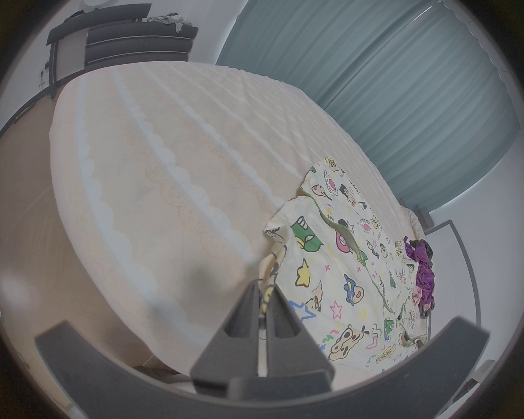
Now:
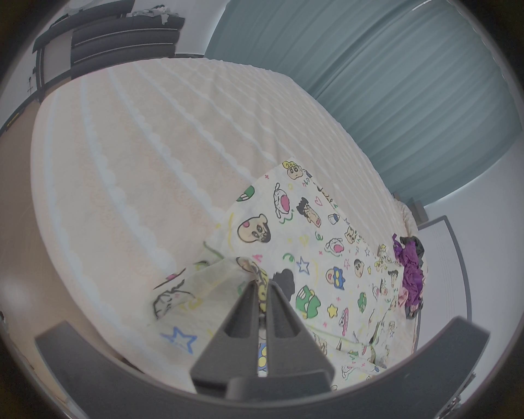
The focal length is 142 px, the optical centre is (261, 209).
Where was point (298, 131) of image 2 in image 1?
[320, 138]
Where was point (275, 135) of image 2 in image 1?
[304, 140]
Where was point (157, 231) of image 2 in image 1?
[228, 213]
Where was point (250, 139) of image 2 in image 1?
[288, 141]
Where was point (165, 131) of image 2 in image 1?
[217, 124]
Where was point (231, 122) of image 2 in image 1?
[269, 125]
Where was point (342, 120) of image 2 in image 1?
[349, 130]
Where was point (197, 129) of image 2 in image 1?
[244, 127]
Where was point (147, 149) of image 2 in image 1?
[204, 137]
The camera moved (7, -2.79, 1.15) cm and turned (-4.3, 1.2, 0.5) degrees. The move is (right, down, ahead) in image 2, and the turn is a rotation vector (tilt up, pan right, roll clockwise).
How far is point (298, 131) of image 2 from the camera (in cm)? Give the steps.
Match in image 1: (320, 138)
Lens distortion: too large to triangulate
Depth by eye ~ 39.7 cm
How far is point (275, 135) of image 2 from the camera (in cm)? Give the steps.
Match in image 1: (304, 140)
Lens distortion: too large to triangulate
Depth by eye ~ 31.2 cm
